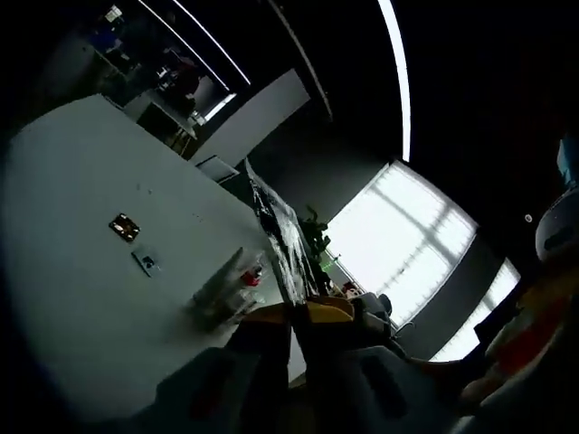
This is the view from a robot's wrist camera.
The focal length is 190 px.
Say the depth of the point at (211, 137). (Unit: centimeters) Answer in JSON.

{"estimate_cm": 248.6}

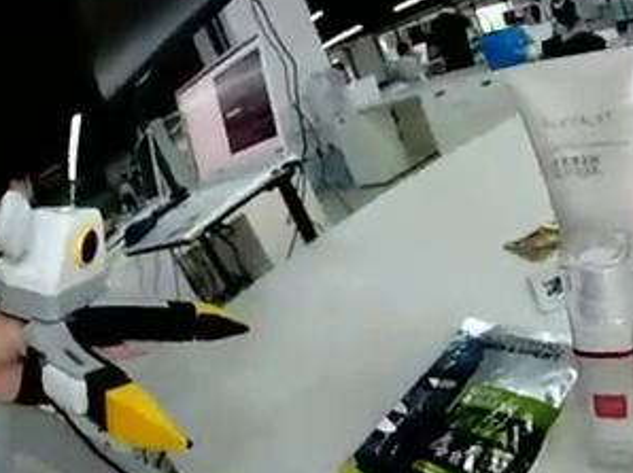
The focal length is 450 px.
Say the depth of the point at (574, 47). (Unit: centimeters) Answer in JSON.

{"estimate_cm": 214.7}

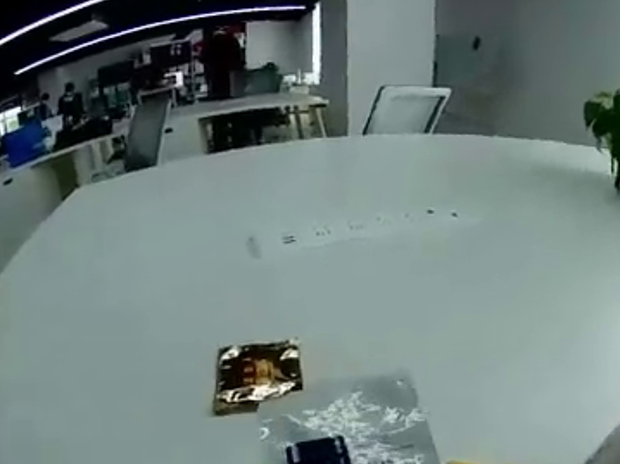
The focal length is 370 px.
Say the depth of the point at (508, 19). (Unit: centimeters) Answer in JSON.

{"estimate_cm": 229.8}

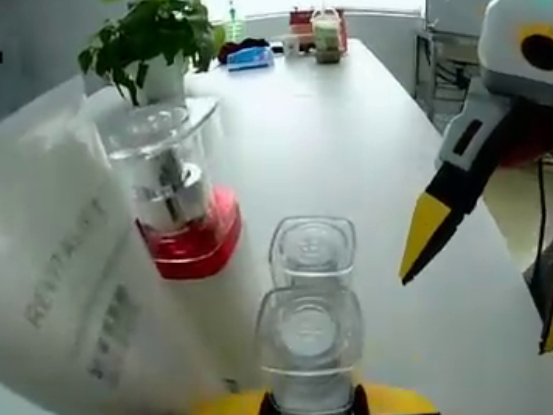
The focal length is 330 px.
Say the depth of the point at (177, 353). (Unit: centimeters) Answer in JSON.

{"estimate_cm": 8.3}

